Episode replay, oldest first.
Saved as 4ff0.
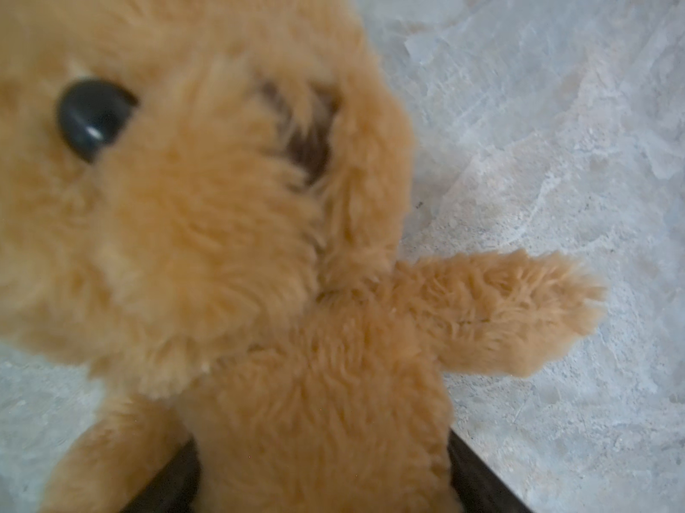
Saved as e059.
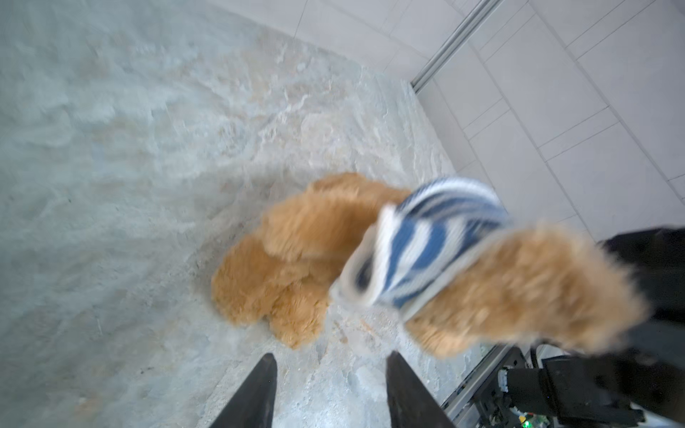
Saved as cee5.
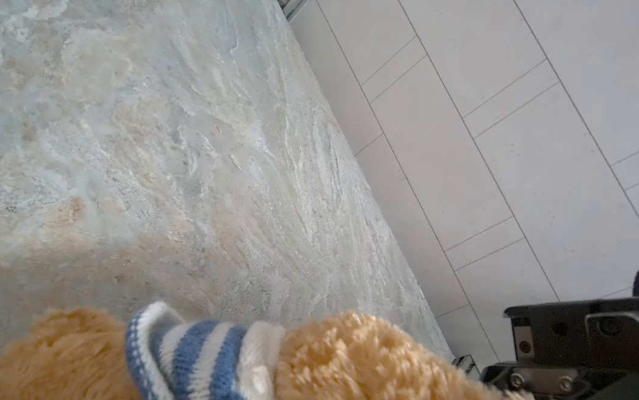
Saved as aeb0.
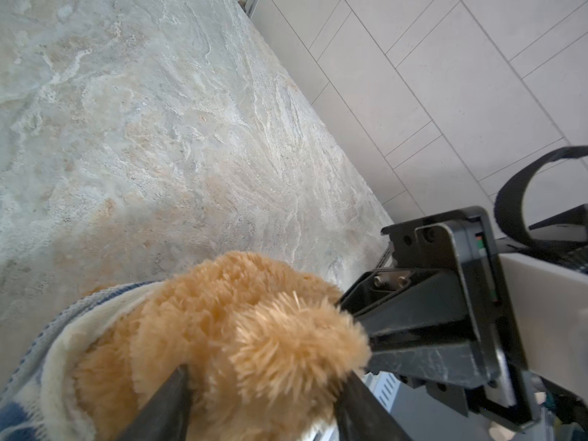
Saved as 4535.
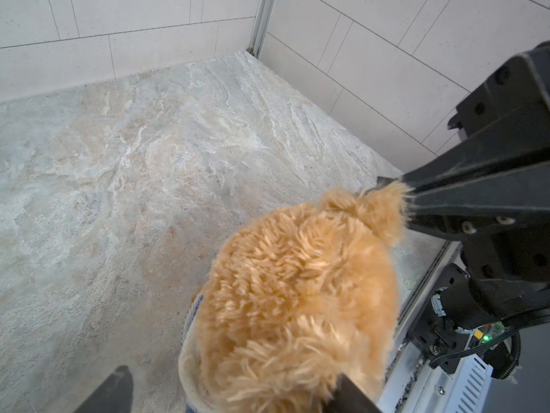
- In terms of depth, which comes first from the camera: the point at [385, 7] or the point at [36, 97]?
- the point at [36, 97]
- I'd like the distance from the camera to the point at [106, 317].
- 28.2 cm
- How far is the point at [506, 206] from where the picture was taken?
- 13.2 cm
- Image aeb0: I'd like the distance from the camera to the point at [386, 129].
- 66.8 cm
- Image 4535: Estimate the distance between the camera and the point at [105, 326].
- 27.7 cm
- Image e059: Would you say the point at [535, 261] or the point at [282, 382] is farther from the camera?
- the point at [282, 382]
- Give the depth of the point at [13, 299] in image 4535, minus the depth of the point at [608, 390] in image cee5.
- 9.6 cm
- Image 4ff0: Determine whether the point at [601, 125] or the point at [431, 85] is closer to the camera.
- the point at [431, 85]
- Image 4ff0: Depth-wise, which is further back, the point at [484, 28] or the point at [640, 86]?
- the point at [640, 86]
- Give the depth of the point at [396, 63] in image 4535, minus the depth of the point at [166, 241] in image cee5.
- 34.5 cm
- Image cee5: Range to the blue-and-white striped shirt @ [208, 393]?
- 11.0 cm
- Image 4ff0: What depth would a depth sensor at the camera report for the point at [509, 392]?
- 17.6 cm
